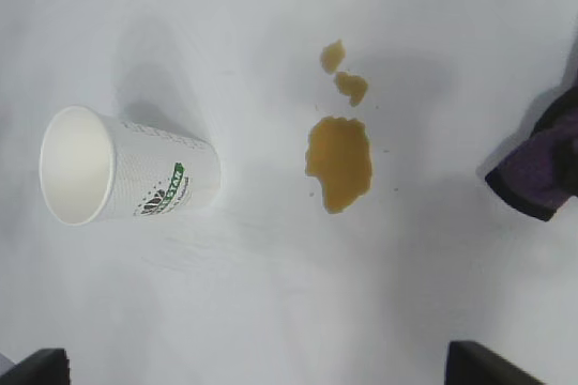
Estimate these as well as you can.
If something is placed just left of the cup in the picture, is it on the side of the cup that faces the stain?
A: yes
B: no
B
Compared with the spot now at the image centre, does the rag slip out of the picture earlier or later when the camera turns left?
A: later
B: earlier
B
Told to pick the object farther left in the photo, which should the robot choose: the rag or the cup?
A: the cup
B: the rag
A
